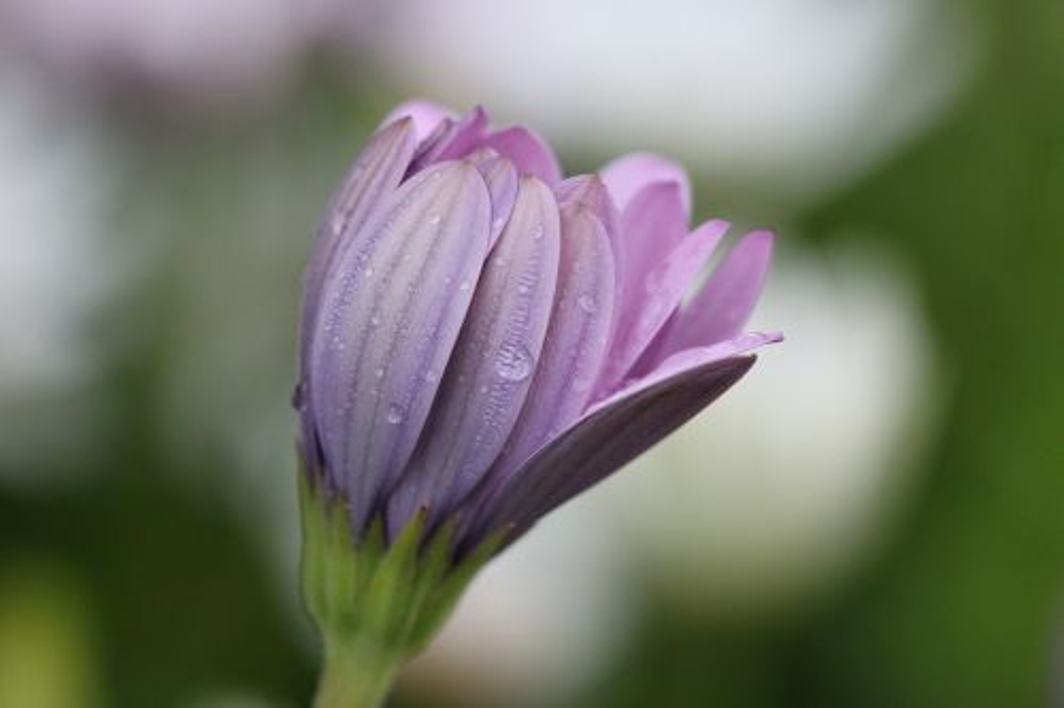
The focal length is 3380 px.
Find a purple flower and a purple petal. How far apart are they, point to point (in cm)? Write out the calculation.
Purple flower: pixel (505, 324), depth ≈ 20.1 cm
Purple petal: pixel (394, 324), depth ≈ 20.2 cm
Difference in the image plane ≈ 0.7 cm
Depth difference = 20.2 − 20.1 = 0.1 cm
Total distance = √(difference in the image plane² + depth difference²) = √(0.7² + 0.1²) = 0.7 cm
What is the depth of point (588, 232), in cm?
19.9
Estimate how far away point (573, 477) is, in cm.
20.5
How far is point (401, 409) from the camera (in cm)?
20.6
